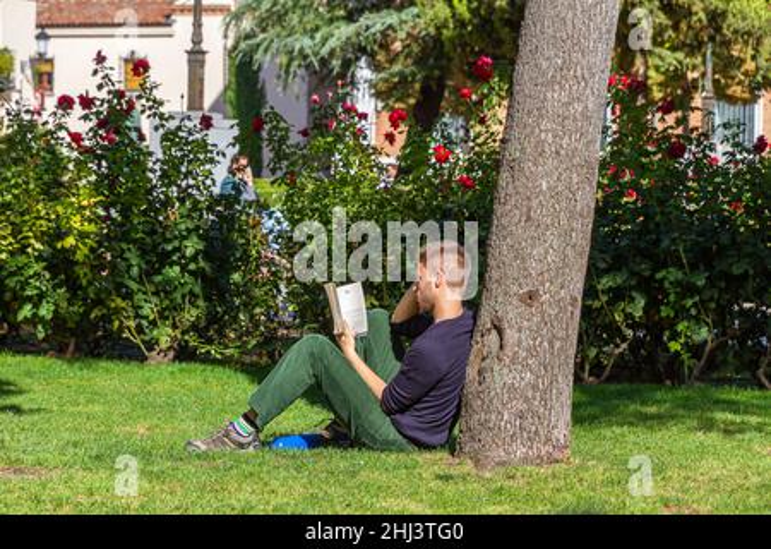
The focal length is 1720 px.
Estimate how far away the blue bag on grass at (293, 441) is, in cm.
835.9
